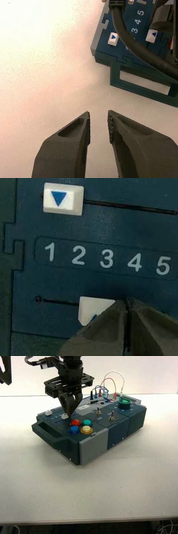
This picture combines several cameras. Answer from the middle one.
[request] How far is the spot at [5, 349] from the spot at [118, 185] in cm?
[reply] 11.4
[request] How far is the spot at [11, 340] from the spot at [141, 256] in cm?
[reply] 9.0
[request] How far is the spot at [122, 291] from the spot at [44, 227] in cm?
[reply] 5.4
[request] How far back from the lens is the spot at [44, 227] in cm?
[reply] 14.3
